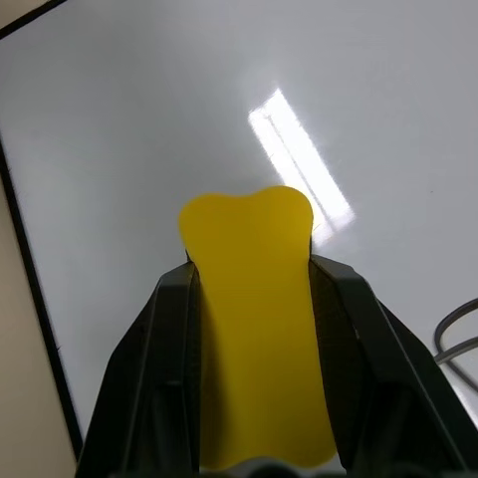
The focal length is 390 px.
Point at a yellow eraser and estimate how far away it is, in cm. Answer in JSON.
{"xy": [246, 240], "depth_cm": 9.5}
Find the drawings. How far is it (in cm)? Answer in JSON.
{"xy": [467, 344], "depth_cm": 10.8}
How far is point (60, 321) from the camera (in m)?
0.138
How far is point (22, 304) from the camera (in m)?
0.138
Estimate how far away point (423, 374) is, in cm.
6.2
